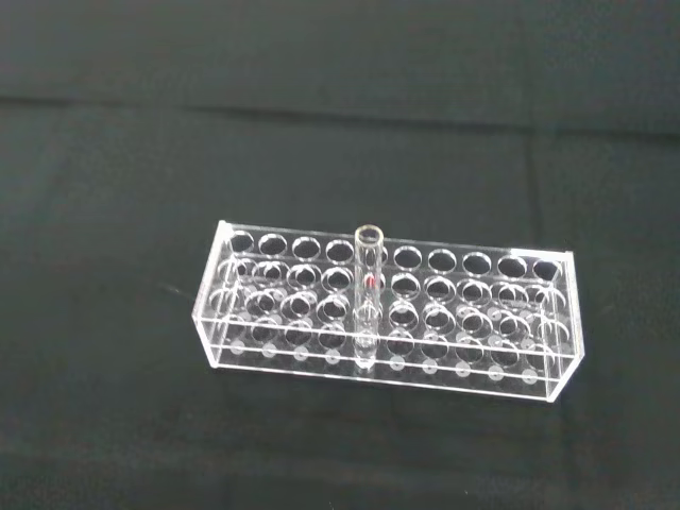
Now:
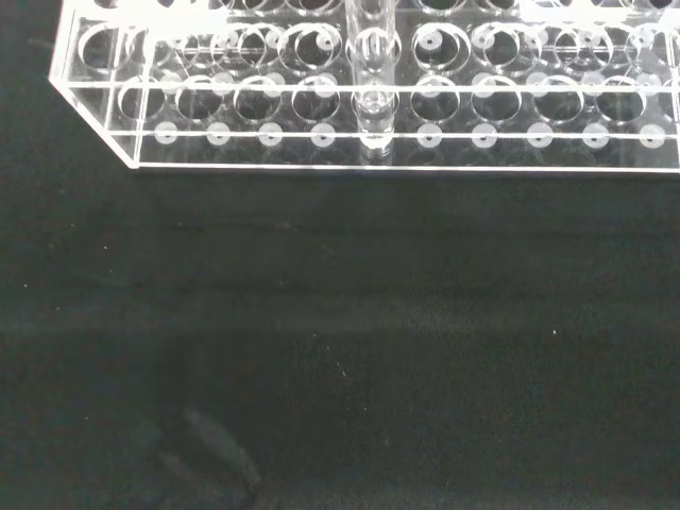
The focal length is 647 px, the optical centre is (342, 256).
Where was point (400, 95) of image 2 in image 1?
[380, 339]
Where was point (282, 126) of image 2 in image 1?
[308, 349]
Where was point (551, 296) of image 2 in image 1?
[466, 470]
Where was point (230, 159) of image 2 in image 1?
[273, 366]
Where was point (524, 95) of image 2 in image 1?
[451, 347]
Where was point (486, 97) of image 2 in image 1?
[429, 345]
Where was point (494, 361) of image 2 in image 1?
[429, 509]
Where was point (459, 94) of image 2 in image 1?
[414, 342]
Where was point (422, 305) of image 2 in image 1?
[386, 469]
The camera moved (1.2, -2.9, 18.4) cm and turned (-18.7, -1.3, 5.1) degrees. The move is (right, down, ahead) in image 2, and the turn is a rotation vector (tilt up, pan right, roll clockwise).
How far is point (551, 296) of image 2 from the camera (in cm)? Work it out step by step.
Same point in image 1: (466, 470)
Lens distortion: small
With the camera's turn undone = (466, 470) rotated by (18.7, 1.3, -5.1) degrees = (484, 240)
Parallax in x = 484 - 551 = -67 px
Pixels from centre = 484 - 342 = 142 px
Depth = (focal length * move right - pixels from centre * move ahead) / parallax = (647 * 1.2 - 142 * 18.4) / (-67) = (776.4 - 2612.8) / (-67) = -1836.4 / (-67) = 27.4 cm
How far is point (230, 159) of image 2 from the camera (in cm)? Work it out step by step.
Same point in image 1: (273, 366)
Lens distortion: small
With the camera's turn undone = (273, 366) rotated by (18.7, 1.3, -5.1) degrees = (289, 158)
Parallax in x = 289 - 230 = 59 px
Pixels from centre = 289 - 342 = -53 px
Depth = (focal length * move right - pixels from centre * move ahead) / parallax = (647 * 1.2 - (-53) * 18.4) / 59 = (776.4 - (-975.2)) / 59 = 1751.6 / 59 = 29.7 cm
